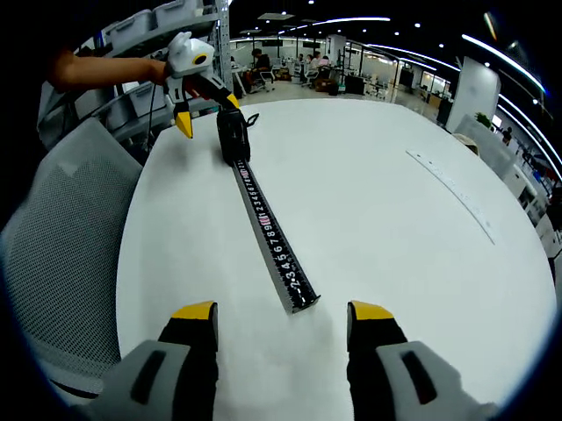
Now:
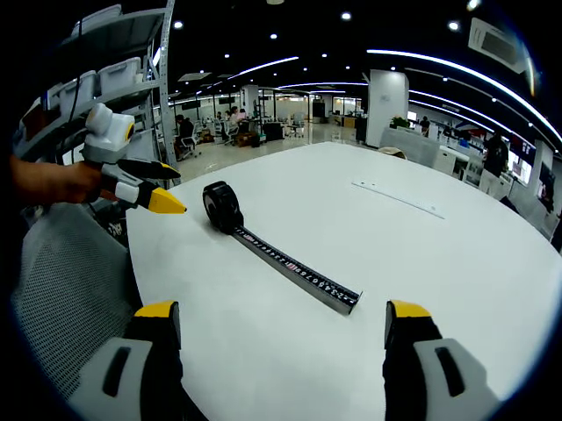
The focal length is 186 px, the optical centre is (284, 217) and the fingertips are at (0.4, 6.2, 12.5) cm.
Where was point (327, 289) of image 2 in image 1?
[283, 267]
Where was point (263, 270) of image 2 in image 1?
[237, 214]
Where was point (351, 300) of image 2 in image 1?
[304, 298]
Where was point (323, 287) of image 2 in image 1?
[281, 262]
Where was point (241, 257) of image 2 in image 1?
[226, 192]
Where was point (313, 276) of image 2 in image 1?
[279, 242]
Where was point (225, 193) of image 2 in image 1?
[238, 119]
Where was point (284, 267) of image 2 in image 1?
[257, 218]
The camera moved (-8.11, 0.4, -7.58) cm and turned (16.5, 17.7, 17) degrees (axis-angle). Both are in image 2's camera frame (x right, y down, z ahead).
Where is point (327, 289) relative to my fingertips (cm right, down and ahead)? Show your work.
Same point in image 1: (283, 267)
Lens distortion: small
With the camera's turn undone = (283, 267) rotated by (-16.5, -17.7, -17) degrees = (247, 341)
Parallax in x = 247 − 327 = -80 px
Pixels from centre = 247 − 284 = -37 px
Depth = (focal length × move right − pixels from centre × move ahead) ÷ parallax = (186 × (-8.11) − (-37) × (-7.58)) ÷ (-80) = (-1508.46 − 280.46) ÷ (-80) = -1788.92 ÷ (-80) = 22.4 cm
Right of the camera ≈ 5.6 cm
Down from the camera ≈ 9.5 cm
Offset = (right, down, depth) − fingertips = (5.6, 9.5, 22.4) − (0.4, 6.2, 12.5) = (5.2, 3.3, 9.9) cm
If I closed now, would that point be between the fingertips? no
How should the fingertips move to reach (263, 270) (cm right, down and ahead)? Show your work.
Same point in image 1: (237, 214)
Lens distortion: small
With the camera's turn undone = (237, 214) rotated by (-16.5, -17.7, -17) degrees = (175, 299)
Parallax in x = 175 − 263 = -88 px
Pixels from centre = 175 − 284 = -109 px
Depth = (focal length × move right − pixels from centre × move ahead) ÷ parallax = (186 × (-8.11) − (-109) × (-7.58)) ÷ (-88) = (-1508.46 − 826.22) ÷ (-88) = -2334.68 ÷ (-88) = 26.5 cm
Right of the camera ≈ -3.0 cm
Down from the camera ≈ 7.9 cm
Offset = (right, down, depth) − fingertips = (-3.0, 7.9, 26.5) − (0.4, 6.2, 12.5) = (-3.4, 1.7, 14.0) cm
If I closed now, would that point be between the fingertips? no
